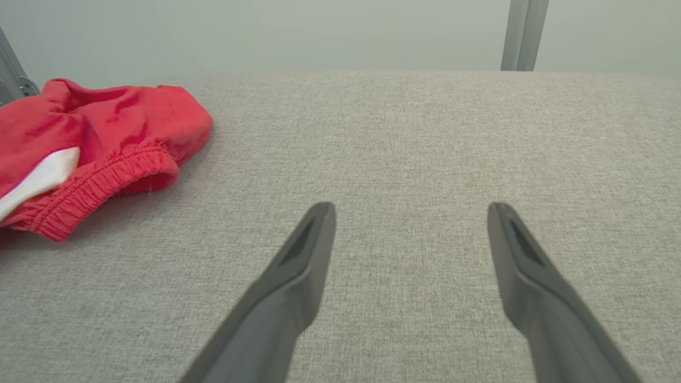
What's the depth of the point at (383, 95) in this frame in inches? -> around 14.1 inches
How far away does the point at (110, 182) sit from the point where this was shot in inches? -> around 9.1 inches
How far back from the lens is the point at (84, 318) in inches? -> around 7.9 inches
For my depth test, please say which of the point at (448, 204) and the point at (265, 314) is the farther object. -> the point at (448, 204)
